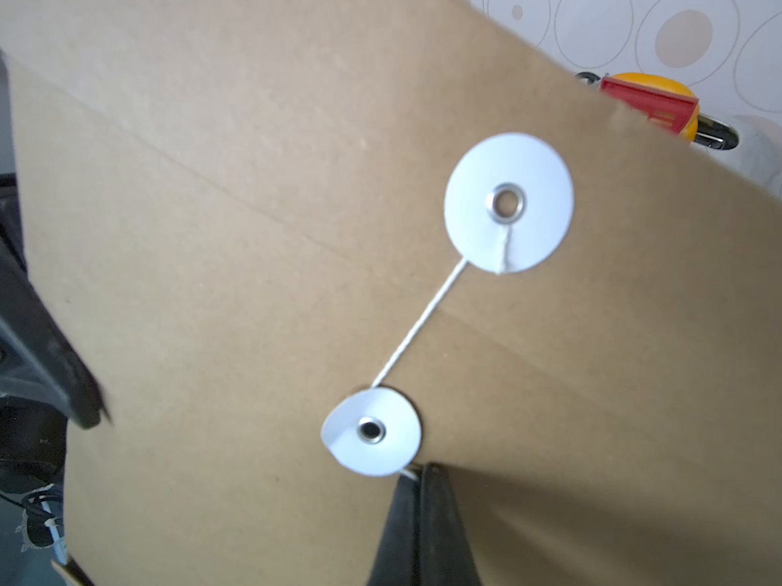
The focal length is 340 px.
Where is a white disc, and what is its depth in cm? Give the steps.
Pixel: (515, 162)
Edge pixels: (445, 202), (573, 202)
Span in pixels = 573 - 445 = 128 px
Physical span ≈ 2.4 cm
Distance from the camera = focal length × physical span / span in pixels = 340 × 2.4 / 128 = 6.4 cm
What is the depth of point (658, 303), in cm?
6.6
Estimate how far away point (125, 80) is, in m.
0.079
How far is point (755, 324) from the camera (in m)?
0.064
